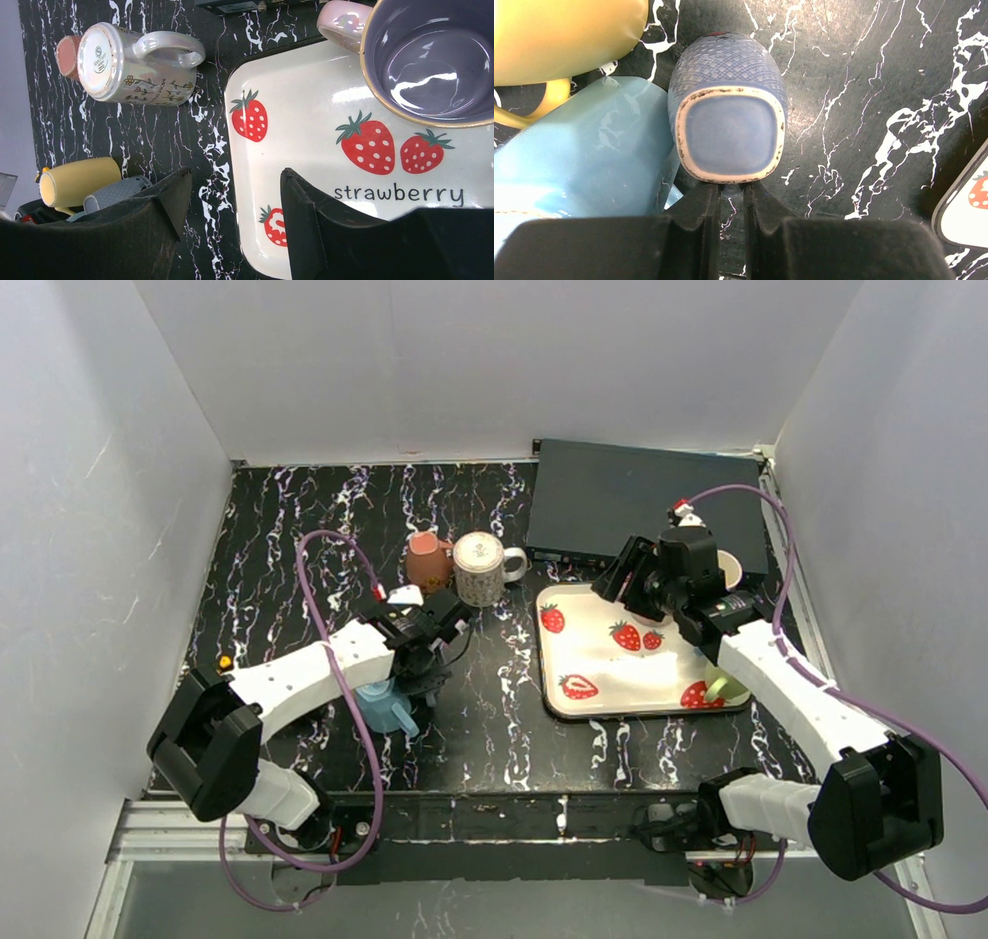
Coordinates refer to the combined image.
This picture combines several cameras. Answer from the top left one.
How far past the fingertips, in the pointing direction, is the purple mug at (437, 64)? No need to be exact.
Counting only the direction the gripper points, the purple mug at (437, 64) is ahead of the jaw tips by 10 cm.
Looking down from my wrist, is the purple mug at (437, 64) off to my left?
no
